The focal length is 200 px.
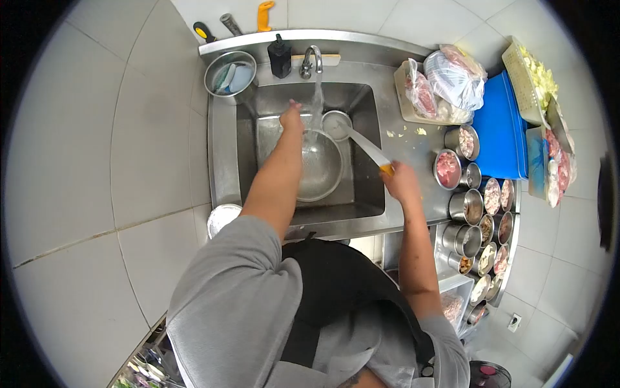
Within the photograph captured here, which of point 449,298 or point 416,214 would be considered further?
point 449,298

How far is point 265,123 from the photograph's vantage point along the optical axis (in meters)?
0.938

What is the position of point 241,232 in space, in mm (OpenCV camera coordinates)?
(-92, 42, 255)

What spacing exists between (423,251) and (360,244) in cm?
115.4

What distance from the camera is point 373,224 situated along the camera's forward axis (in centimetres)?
69.4

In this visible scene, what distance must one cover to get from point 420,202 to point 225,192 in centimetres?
58.8

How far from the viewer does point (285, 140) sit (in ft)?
1.648

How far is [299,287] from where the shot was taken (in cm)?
22.1

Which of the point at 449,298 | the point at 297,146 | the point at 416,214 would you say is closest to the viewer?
the point at 416,214

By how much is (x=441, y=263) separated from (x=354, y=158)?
0.686 meters

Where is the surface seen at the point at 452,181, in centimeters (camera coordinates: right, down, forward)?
(60.4, -8.4, 68.1)

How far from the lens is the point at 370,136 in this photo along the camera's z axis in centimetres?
73.7

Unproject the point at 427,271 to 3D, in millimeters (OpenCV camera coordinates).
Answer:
(272, 161, 384)

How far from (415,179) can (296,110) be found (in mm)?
421

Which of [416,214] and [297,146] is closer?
[416,214]

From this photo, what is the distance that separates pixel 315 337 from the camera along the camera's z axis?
0.170 meters

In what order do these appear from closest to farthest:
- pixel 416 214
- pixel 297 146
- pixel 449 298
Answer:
pixel 416 214 → pixel 297 146 → pixel 449 298

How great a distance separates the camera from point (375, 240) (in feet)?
5.139

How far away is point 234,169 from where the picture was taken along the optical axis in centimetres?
62.4

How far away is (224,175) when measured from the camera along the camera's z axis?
0.622 meters

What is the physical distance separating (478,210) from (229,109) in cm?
113.5

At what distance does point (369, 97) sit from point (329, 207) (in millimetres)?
565
